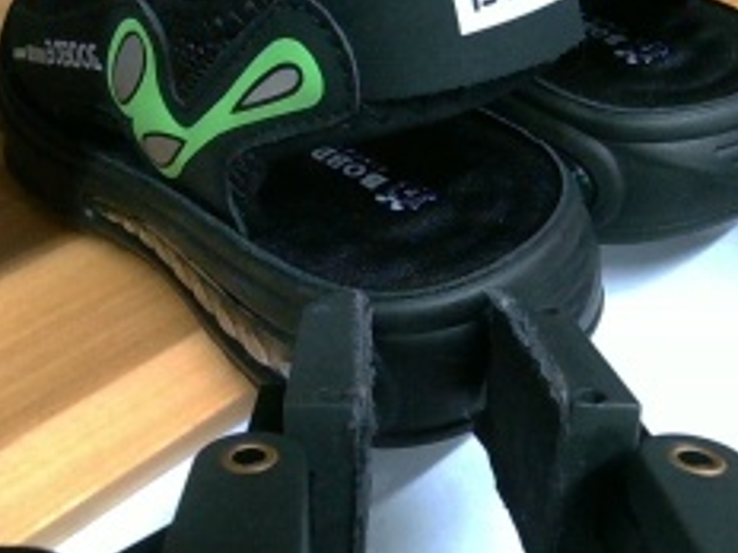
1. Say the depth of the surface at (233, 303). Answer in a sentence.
From the lens, the surface at (233, 303) is about 0.112 m away.
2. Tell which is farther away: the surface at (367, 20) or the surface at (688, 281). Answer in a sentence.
Between the surface at (367, 20) and the surface at (688, 281), the object deeper in the scene is the surface at (688, 281).
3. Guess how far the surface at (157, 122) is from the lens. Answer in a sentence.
From the viewpoint of this photo, the surface at (157, 122) is 0.106 m away.
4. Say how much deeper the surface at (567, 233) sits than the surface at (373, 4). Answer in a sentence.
The offset in depth of the surface at (567, 233) relative to the surface at (373, 4) is 0.025 m.
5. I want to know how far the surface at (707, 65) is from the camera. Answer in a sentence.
The photo places the surface at (707, 65) at a depth of 0.151 m.
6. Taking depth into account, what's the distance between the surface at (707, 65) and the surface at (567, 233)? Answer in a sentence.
The actual distance between the surface at (707, 65) and the surface at (567, 233) is close to 0.077 m.
